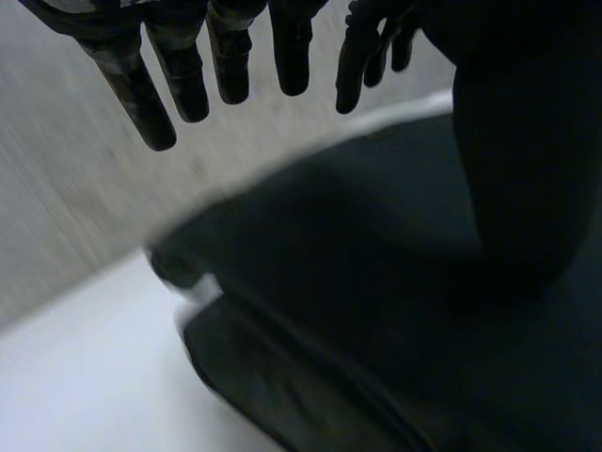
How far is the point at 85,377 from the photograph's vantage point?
0.981 ft

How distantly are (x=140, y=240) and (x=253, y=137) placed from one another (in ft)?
0.90

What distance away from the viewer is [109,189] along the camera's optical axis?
552 mm

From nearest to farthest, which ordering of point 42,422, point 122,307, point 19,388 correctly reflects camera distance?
point 42,422 < point 19,388 < point 122,307

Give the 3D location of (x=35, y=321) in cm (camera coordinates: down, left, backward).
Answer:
(12.1, 34.8, -47.8)

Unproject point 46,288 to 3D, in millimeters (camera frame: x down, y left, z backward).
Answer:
(83, 357, -511)

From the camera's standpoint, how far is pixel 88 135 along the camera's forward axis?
0.53m

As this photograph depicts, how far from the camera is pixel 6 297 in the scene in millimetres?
485

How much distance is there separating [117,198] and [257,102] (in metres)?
0.31

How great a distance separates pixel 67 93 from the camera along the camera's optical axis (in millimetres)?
509

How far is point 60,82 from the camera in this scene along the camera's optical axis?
503mm

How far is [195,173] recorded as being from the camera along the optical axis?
63.0cm

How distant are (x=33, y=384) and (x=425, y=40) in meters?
1.10

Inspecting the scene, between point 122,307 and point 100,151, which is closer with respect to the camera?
point 122,307

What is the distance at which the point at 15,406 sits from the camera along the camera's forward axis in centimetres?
29.9

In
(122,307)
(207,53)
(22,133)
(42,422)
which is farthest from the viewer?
(207,53)

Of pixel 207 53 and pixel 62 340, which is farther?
pixel 207 53

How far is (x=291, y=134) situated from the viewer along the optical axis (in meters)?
0.75

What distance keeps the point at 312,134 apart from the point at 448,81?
55.5 centimetres

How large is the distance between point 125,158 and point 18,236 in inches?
6.94

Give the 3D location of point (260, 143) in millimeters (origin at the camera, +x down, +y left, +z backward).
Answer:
(-163, 80, -704)

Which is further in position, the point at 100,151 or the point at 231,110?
the point at 231,110

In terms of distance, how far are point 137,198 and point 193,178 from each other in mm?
97
